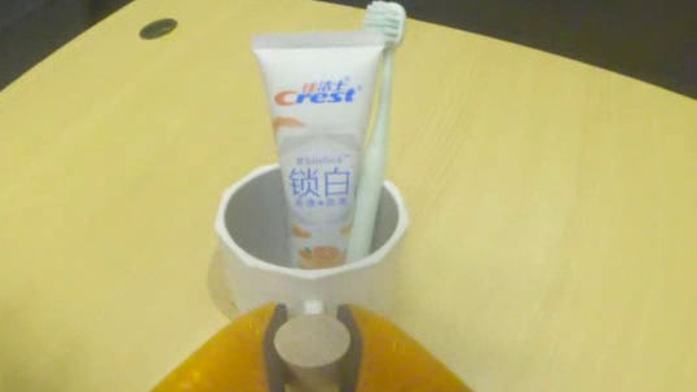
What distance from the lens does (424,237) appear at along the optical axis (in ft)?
1.010

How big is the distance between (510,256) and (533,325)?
0.203 ft

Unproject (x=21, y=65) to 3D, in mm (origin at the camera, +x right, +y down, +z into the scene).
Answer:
(-689, -300, 666)

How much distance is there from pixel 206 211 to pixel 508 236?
230 mm

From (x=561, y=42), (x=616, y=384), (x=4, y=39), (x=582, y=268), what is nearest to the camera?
(x=616, y=384)

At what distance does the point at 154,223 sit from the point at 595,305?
13.19 inches

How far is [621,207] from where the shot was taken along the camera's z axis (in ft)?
1.008

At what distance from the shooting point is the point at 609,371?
222mm

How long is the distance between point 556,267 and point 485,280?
0.056m

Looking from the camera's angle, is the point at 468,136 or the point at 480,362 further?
the point at 468,136

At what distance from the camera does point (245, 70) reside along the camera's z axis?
0.427 metres

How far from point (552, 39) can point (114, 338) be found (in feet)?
1.949

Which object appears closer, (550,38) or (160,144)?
(160,144)

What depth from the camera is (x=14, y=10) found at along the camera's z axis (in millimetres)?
574

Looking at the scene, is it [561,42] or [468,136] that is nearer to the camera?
[468,136]

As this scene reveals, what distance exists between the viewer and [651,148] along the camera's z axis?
1.131ft

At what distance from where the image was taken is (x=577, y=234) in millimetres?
297

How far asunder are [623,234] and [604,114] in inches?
6.63

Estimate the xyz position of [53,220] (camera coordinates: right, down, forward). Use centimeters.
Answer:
(-25.3, 3.1, 30.6)

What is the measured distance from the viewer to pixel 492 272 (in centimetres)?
28.5

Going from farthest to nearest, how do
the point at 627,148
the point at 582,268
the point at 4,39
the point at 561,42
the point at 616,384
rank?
the point at 4,39 > the point at 561,42 > the point at 627,148 > the point at 582,268 > the point at 616,384

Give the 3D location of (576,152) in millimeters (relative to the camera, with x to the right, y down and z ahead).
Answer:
(213, -41, 355)

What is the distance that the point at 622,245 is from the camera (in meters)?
0.285
